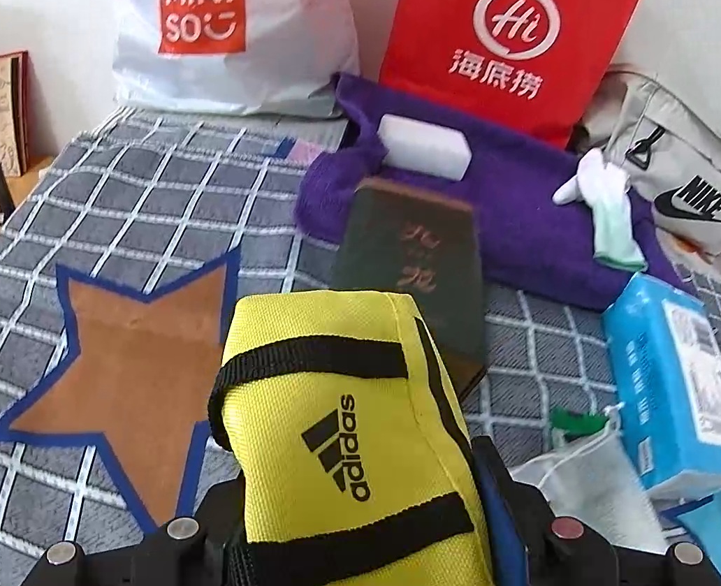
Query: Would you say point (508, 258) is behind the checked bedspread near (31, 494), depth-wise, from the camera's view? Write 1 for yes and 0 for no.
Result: 1
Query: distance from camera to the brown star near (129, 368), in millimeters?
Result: Close to 210 mm.
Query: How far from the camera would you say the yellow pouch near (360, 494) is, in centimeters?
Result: About 8.2 cm.
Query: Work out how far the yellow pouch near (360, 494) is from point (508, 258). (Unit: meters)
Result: Straight line: 0.244 m.
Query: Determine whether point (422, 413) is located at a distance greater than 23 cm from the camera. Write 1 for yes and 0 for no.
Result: 0
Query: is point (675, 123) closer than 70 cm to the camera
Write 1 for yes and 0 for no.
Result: 1
